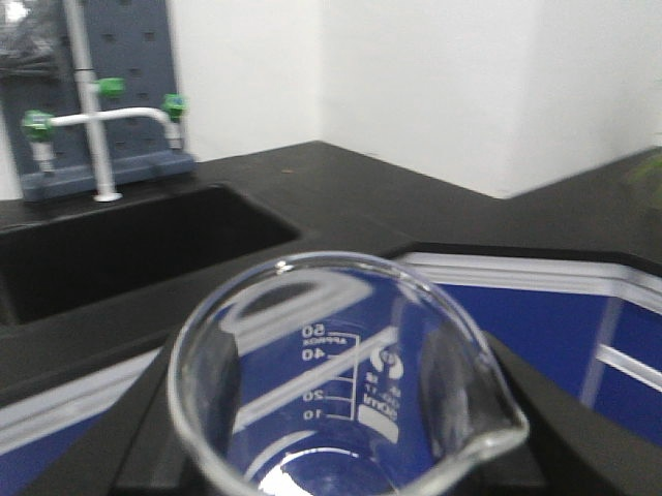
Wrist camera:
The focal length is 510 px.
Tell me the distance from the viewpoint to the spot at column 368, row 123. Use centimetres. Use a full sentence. From the lens, the spot at column 368, row 123 is about 141.1 centimetres away.
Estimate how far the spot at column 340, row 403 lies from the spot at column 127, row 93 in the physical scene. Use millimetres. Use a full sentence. The direct distance between the spot at column 127, row 93 and the spot at column 340, row 403 works out to 1305 millimetres.
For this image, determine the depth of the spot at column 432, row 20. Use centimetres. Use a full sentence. The distance between the lens and the spot at column 432, row 20 is 113.6 centimetres.
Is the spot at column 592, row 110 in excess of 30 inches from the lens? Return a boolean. true
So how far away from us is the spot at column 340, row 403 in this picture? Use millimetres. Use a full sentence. The spot at column 340, row 403 is at a depth of 128 millimetres.
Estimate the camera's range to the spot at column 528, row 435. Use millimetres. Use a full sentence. The estimated depth of the spot at column 528, row 435 from the camera is 86 millimetres.
